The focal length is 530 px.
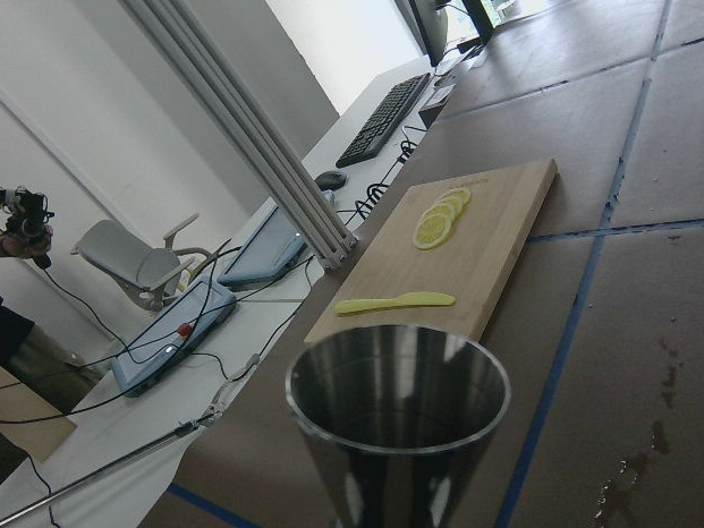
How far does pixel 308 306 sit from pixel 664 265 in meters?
0.45

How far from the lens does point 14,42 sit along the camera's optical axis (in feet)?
7.33

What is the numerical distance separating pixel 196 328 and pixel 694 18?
40.16 inches

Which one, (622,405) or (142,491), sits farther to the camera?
(142,491)

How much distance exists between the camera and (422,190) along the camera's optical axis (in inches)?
31.87

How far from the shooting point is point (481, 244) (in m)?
0.62

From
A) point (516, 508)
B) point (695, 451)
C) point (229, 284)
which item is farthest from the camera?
point (229, 284)

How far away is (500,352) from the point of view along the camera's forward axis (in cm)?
50.5

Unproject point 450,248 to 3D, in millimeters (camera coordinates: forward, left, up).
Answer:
(653, -122, 19)

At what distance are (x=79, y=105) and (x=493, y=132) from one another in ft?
7.18

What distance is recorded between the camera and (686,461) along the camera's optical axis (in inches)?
13.70

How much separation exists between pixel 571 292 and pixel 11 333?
1.40m

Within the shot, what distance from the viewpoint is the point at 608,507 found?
35.2cm

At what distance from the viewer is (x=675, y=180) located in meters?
0.55

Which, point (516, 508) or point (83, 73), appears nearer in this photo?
point (516, 508)

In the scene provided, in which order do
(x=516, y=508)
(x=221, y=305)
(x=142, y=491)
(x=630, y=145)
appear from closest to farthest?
(x=516, y=508), (x=630, y=145), (x=142, y=491), (x=221, y=305)

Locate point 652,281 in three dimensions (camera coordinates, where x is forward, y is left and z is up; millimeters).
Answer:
(473, -270, -16)

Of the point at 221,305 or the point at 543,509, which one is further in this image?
the point at 221,305

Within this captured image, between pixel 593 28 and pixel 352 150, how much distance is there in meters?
0.67

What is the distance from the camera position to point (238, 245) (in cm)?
135.0

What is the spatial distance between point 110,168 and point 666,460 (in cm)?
259.1

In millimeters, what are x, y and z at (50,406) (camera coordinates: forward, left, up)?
(1067, 613, -289)

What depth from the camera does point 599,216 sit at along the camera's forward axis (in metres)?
0.58
